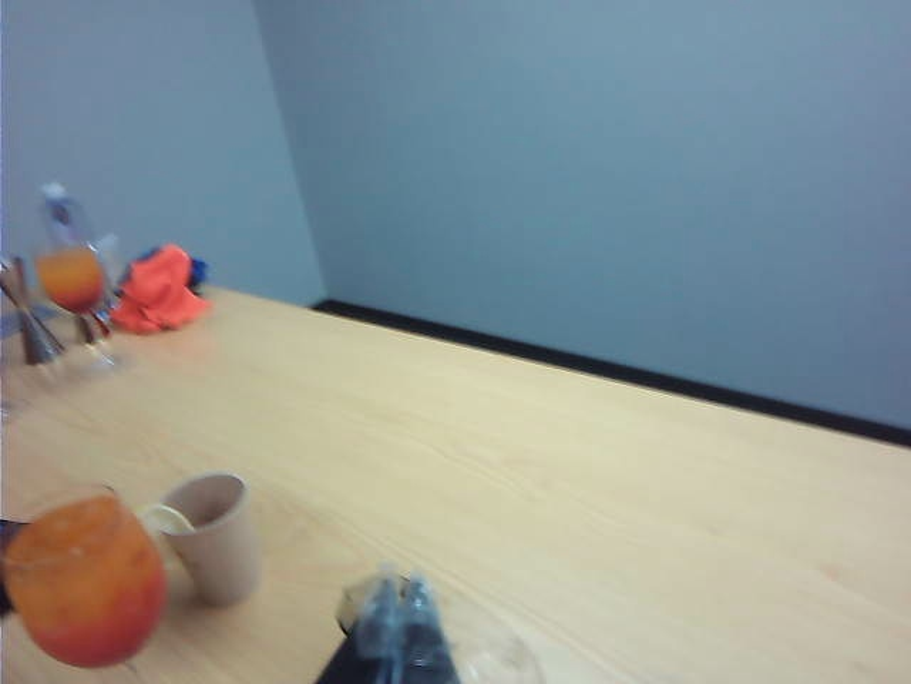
fingertip plane to the goblet at (80, 579) (metres): 0.170
end effector lateral offset to the goblet at (80, 579) (metres; positive means right): -0.206
